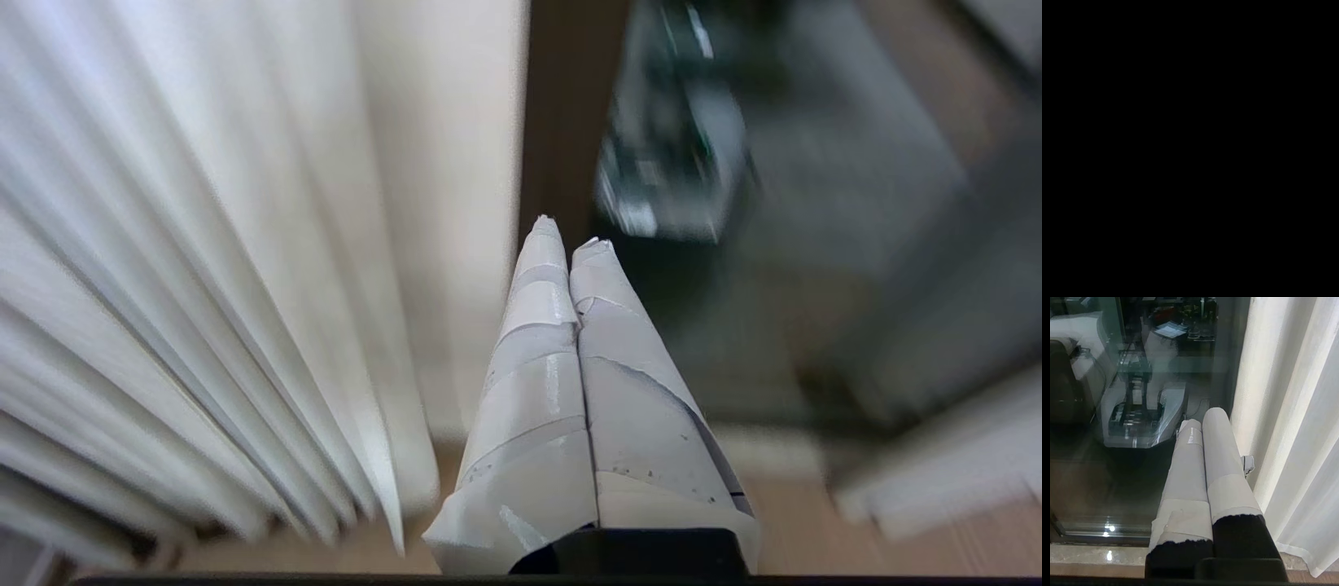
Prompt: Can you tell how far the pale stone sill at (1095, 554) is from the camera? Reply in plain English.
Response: Maybe 43.3 in.

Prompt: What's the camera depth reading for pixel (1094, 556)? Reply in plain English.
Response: 43.1 in, roughly.

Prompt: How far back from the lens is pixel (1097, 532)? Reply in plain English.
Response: The camera is 44.1 in from pixel (1097, 532).

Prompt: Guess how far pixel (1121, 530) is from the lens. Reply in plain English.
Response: I'd say 43.8 in.

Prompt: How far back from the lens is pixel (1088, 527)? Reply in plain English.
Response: About 43.8 in.

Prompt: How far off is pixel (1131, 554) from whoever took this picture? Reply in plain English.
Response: Its depth is about 42.9 in.

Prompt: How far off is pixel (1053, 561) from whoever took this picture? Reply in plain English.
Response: About 42.9 in from the camera.

